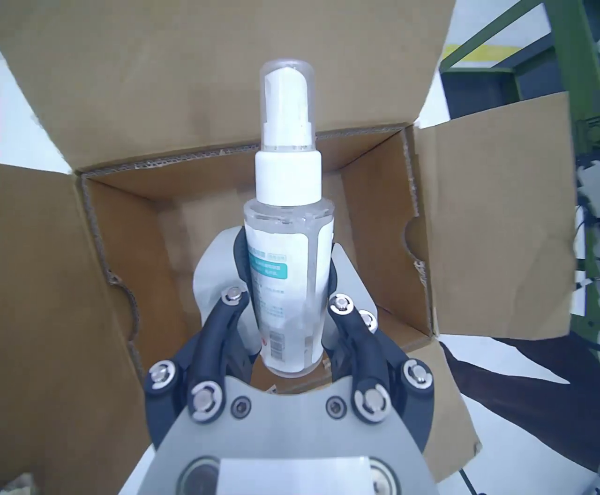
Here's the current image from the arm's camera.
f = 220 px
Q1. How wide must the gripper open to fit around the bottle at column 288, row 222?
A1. Width-wise, the bottle at column 288, row 222 comes in at 1.6 in.

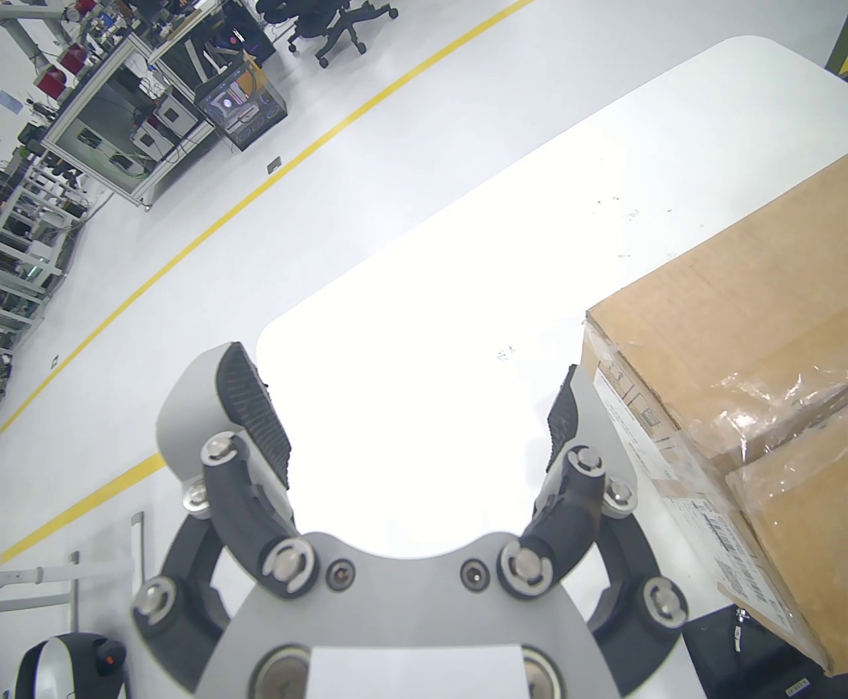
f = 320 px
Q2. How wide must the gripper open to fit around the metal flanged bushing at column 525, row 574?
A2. Width-wise, the metal flanged bushing at column 525, row 574 comes in at 0.4 in.

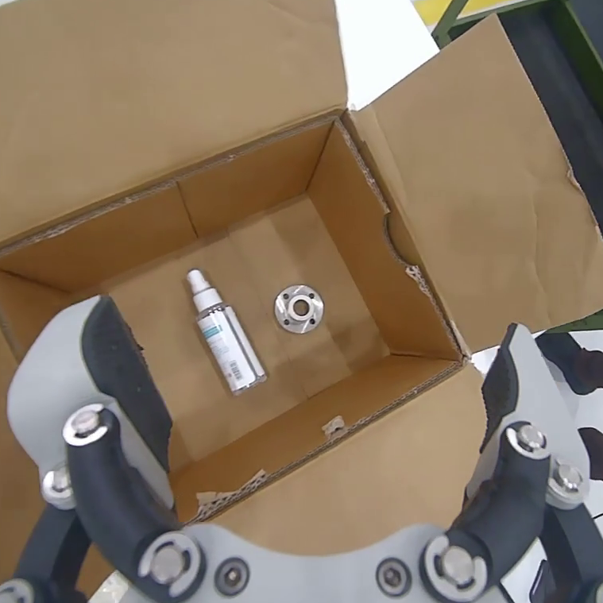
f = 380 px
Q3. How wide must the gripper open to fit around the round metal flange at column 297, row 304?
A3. Width-wise, the round metal flange at column 297, row 304 comes in at 2.1 in.

